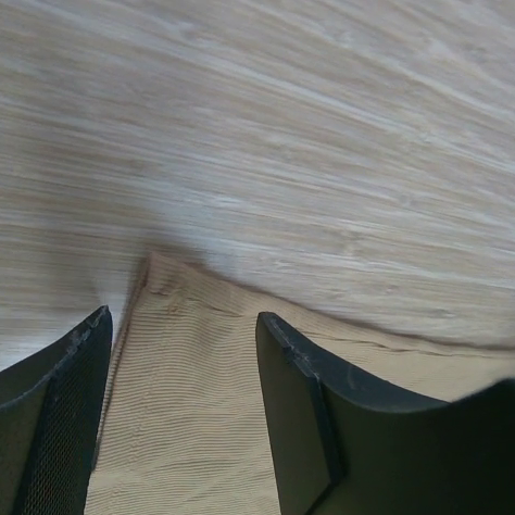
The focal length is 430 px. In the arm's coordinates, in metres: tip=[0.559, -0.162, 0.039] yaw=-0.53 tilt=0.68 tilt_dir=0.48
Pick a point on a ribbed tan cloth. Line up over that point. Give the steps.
Ribbed tan cloth: at (185, 456)
Going straight down, the gripper lands at: (168, 297)
Error right in the image: about 0.008 m
Error up in the image: about -0.082 m
Image right, in the arm's axes = (cos(yaw), sin(yaw)) = (cos(-0.53), sin(-0.53)) = (0.863, -0.506)
Image up, in the arm's axes = (-sin(yaw), cos(yaw)) = (0.506, 0.863)
Move = error right * image right + error up * image up = 0.008 * (0.863, -0.506) + (-0.082) * (0.506, 0.863) = (-0.035, -0.075) m
Goal = tip + move = (0.559, -0.162) + (-0.035, -0.075) = (0.524, -0.237) m
Distance to move = sqrt((-0.035)^2 + (-0.075)^2) = 0.083 m
Lined up already (within 0.02 m)? 0.083 >= 0.02, so no
